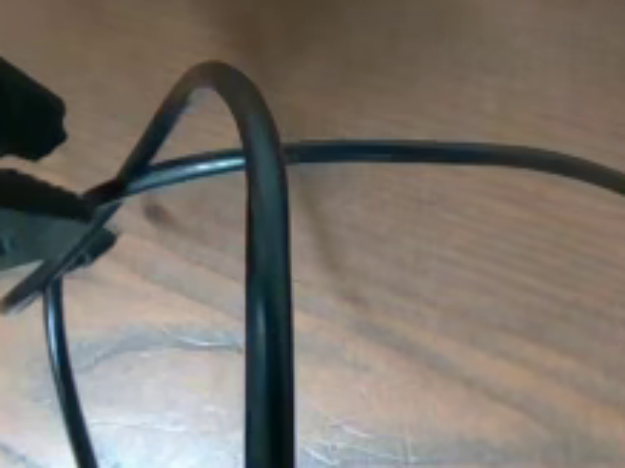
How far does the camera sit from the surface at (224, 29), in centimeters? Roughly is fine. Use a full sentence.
From where the picture was taken, the surface at (224, 29) is about 35 cm away.

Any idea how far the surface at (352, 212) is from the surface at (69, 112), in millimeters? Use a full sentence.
The direct distance between the surface at (352, 212) and the surface at (69, 112) works out to 115 mm.

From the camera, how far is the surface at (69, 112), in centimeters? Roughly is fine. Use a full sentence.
The camera is separated from the surface at (69, 112) by 35 cm.

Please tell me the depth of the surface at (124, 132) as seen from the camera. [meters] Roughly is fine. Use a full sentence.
Relative to the camera, the surface at (124, 132) sits at a depth of 0.35 m.

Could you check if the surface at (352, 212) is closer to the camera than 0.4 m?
Yes.

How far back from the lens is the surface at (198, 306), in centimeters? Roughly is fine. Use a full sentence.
The distance between the lens and the surface at (198, 306) is 34 cm.

